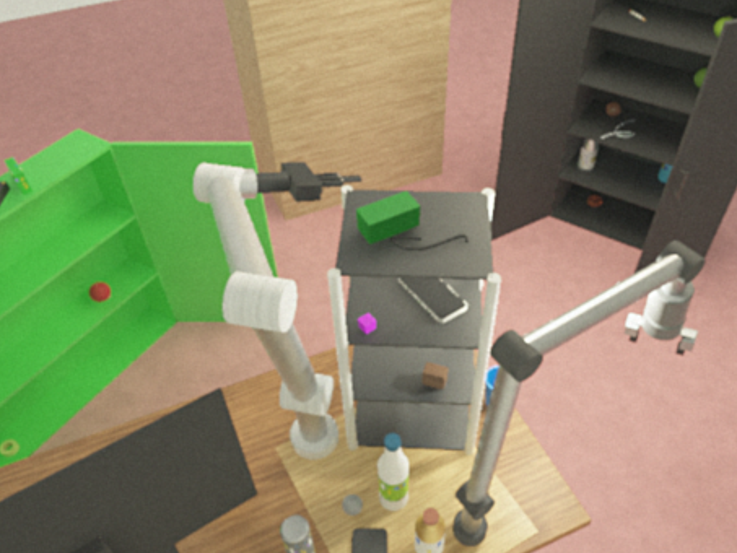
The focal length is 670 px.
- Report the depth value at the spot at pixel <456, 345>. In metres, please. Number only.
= 1.21
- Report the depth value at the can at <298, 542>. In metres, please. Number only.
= 1.22
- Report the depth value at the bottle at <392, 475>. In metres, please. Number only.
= 1.28
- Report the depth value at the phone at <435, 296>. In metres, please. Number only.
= 1.29
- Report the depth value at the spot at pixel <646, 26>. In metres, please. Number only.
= 2.39
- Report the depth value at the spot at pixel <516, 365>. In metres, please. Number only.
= 0.93
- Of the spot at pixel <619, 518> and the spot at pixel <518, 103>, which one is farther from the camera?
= spot at pixel <518, 103>
